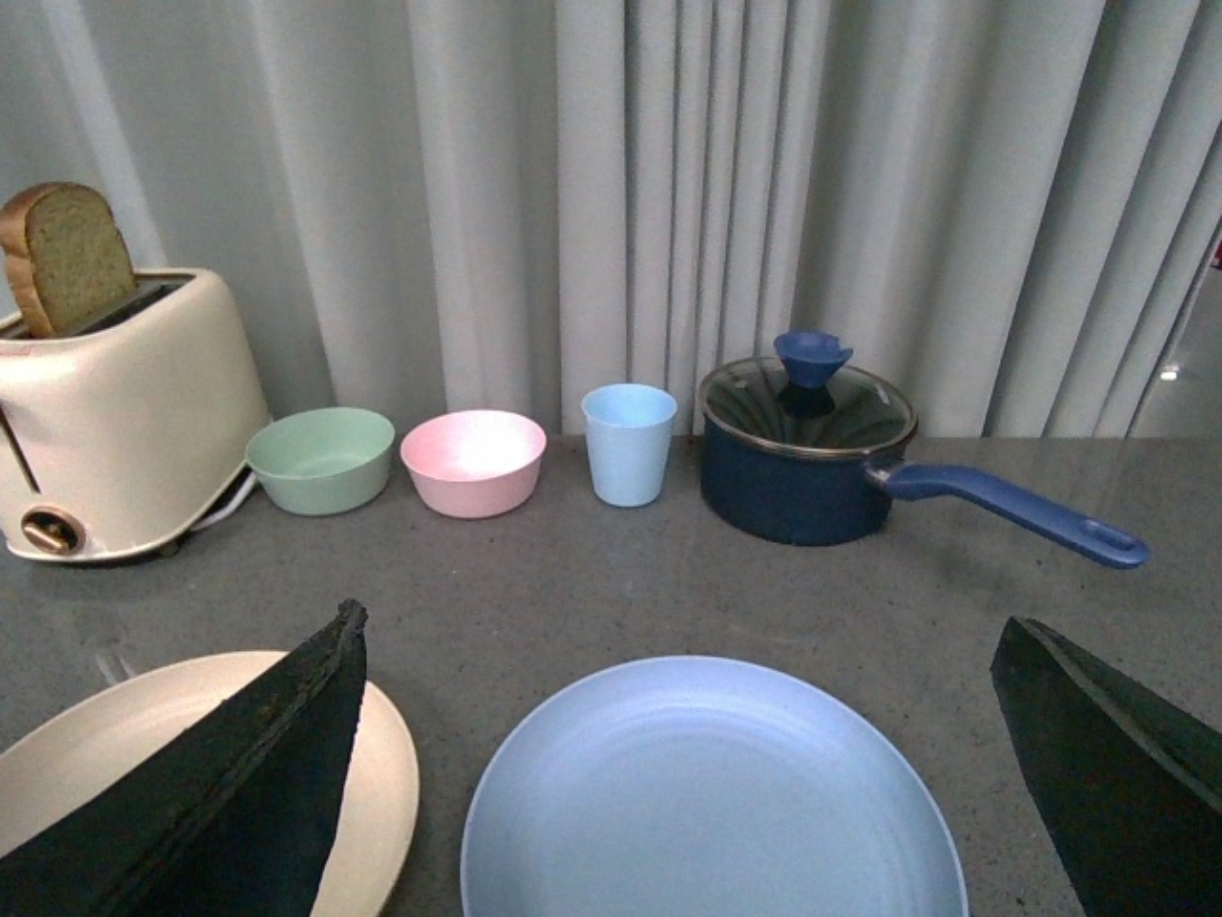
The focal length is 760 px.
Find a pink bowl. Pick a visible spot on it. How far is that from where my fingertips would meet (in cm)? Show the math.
Where the fingertips would meet: pixel (671, 638), depth ≈ 10.0 cm
Pink bowl: pixel (472, 463), depth ≈ 65.7 cm
Forward = object depth − fingertip depth = 65.7 − 10.0 = 55.7 cm
Right of the fingertips ≈ -12.8 cm
Down from the fingertips ≈ -2.7 cm
Distance = √(forward² + right² + down²) = √(55.7² + (-12.8)² + (-2.7)²) = 57.2 cm
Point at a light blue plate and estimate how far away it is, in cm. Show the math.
Location: (676, 784)
Edge pixels: (478, 787), (925, 787)
Size in the image = 925 − 478 = 447 px
Real size ≈ 21.6 cm
Depth = focal length × real size / size in the image = 760 × 21.6 / 447 = 36.7 cm
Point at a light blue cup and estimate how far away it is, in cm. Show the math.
Location: (638, 457)
Edge pixels: (630, 384), (630, 505)
Size in the image = 505 − 384 = 121 px
Real size ≈ 10.2 cm
Depth = focal length × real size / size in the image = 760 × 10.2 / 121 = 64.1 cm
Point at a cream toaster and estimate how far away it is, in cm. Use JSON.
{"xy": [134, 411], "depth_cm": 50.3}
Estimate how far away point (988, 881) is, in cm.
35.4
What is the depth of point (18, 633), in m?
0.49
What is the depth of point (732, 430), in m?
0.55
